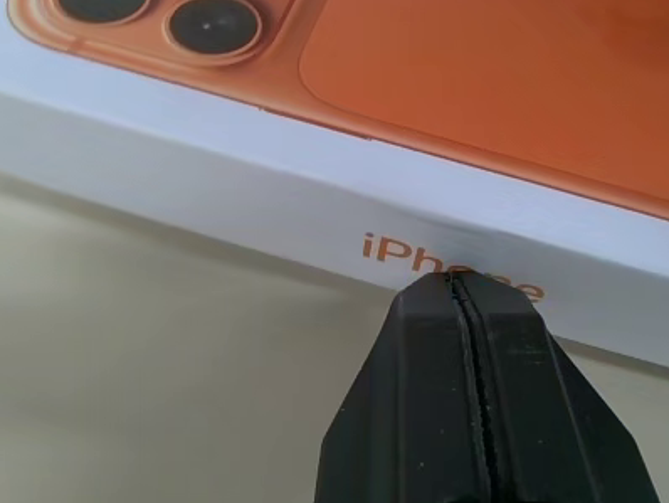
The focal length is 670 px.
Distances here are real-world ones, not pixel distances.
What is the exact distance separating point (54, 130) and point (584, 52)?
82 mm

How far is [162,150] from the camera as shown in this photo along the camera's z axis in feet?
0.31

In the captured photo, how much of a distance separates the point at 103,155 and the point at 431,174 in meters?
0.05

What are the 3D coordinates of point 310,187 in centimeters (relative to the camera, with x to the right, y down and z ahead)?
(-0.3, -0.9, 9.1)

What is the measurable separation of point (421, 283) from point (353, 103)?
29mm

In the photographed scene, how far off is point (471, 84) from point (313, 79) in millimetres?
24

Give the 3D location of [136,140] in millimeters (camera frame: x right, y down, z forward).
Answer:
(-27, -16, 95)

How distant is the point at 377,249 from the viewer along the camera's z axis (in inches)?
3.90

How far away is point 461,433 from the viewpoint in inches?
2.40

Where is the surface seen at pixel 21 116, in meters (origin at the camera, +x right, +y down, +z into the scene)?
(-0.045, -0.020, 0.099)

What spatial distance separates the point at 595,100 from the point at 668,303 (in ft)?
0.11

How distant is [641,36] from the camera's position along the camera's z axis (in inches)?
4.18

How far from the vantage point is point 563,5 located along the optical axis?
11.0 cm

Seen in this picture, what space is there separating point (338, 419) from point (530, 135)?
1.99 inches

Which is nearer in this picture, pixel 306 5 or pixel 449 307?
pixel 449 307

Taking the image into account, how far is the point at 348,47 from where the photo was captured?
0.333ft

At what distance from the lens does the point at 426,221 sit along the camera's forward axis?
8.9cm

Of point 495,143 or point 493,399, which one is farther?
point 495,143

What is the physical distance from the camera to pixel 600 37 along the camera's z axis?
4.15 inches

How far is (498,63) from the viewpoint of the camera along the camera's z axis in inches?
3.98
